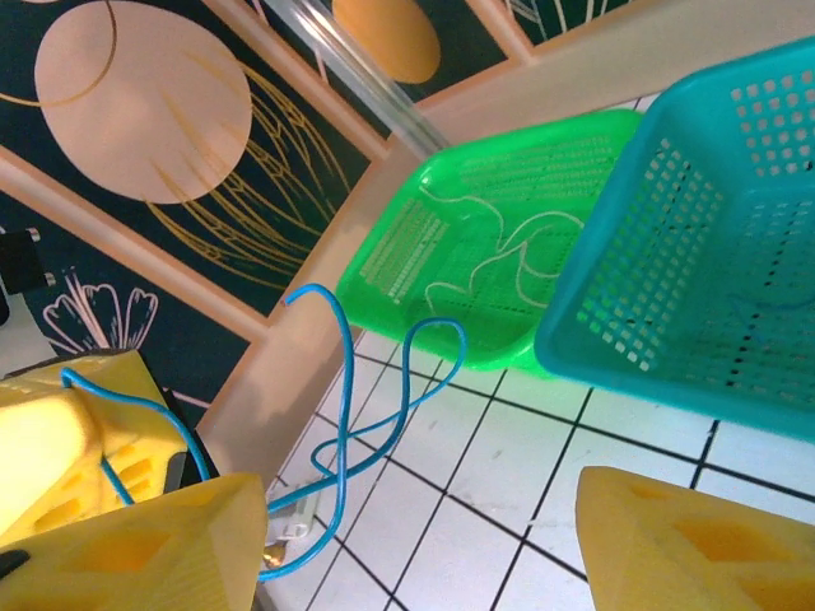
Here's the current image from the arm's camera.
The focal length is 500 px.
| the teal basket near (683, 306) approach depth from fingertips | 11.0 inches |
| the teal basket near (683, 306) L/R of the gripper | right |
